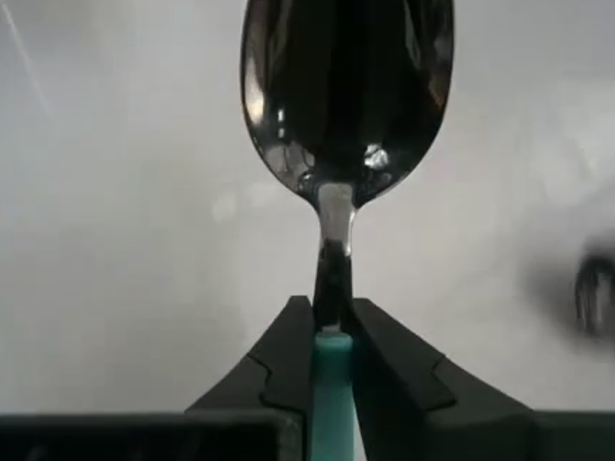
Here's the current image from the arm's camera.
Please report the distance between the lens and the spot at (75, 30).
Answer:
Approximately 18.2 centimeters.
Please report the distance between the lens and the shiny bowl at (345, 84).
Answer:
Approximately 10.0 centimeters.
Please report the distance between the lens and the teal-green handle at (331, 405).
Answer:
Approximately 8.5 centimeters.
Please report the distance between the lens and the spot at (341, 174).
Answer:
Approximately 10.5 centimeters.
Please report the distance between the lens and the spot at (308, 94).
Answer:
Approximately 10.0 centimeters.
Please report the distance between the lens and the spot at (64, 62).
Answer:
Approximately 17.8 centimeters.
